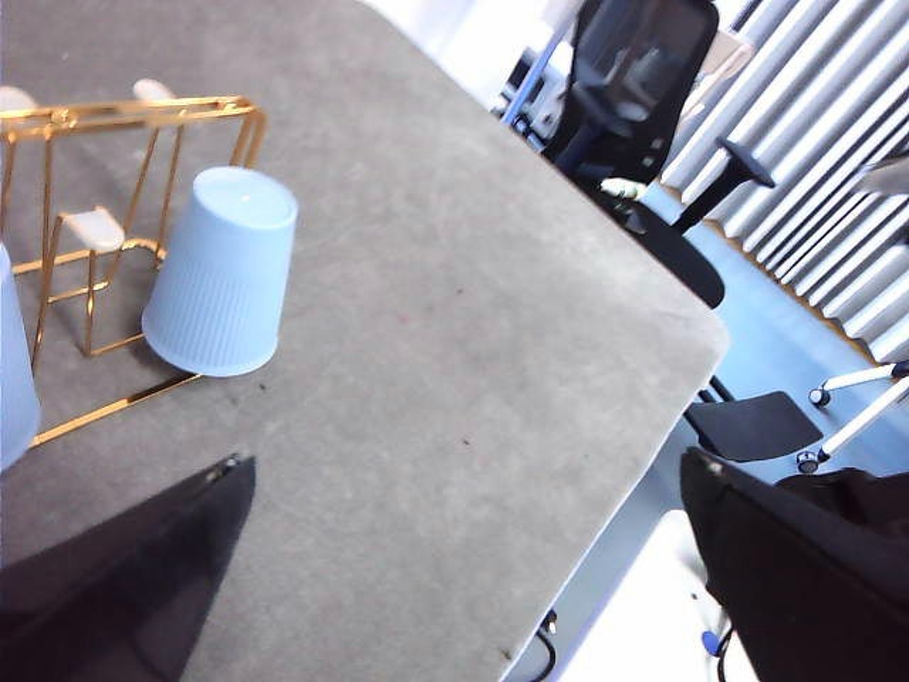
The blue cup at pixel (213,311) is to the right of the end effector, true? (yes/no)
no
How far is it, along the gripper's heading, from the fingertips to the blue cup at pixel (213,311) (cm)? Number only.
24.8
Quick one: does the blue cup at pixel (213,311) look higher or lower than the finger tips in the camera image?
higher
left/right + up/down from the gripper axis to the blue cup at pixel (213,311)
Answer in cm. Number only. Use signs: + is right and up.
(-14.5, -4.2)
